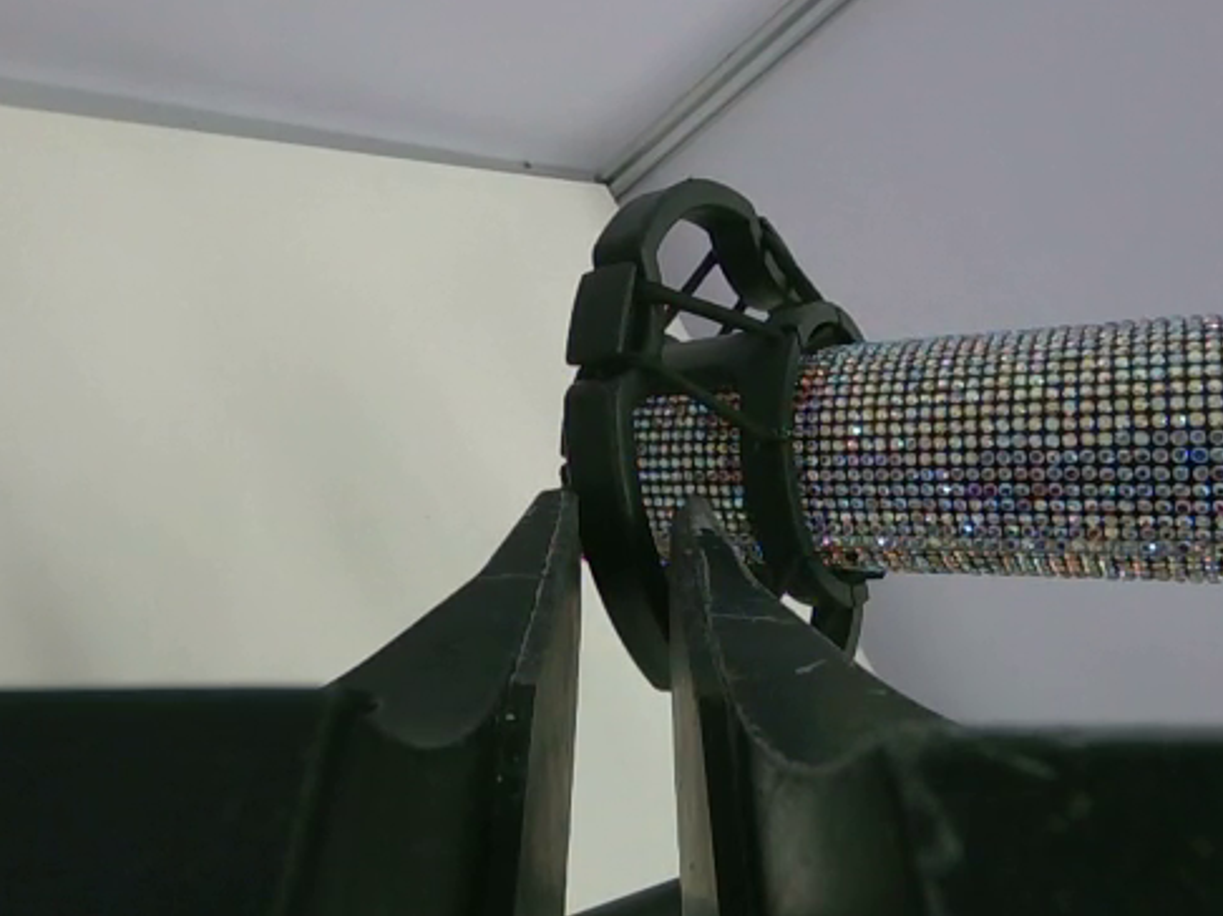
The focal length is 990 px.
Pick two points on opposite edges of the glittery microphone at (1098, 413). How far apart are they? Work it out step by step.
Actual size ≈ 3.8 cm
Edge pixels: (1098, 325), (1098, 575)
Apparent size = 575 - 325 = 250 px
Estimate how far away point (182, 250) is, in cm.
54.4
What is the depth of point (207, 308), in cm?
53.6
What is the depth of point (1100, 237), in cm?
77.9
